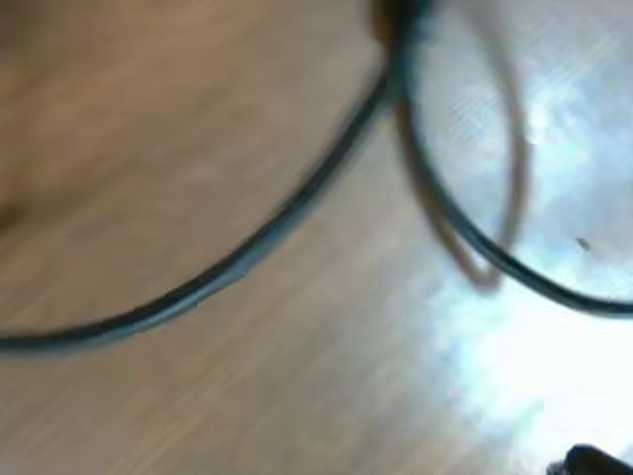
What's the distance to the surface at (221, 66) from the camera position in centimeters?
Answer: 18.9
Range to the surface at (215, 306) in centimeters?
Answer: 18.9
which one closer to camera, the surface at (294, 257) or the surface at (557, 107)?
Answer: surface at (294, 257)
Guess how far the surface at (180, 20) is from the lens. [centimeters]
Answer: 18.4
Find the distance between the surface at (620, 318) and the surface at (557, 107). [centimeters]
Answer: 8.3
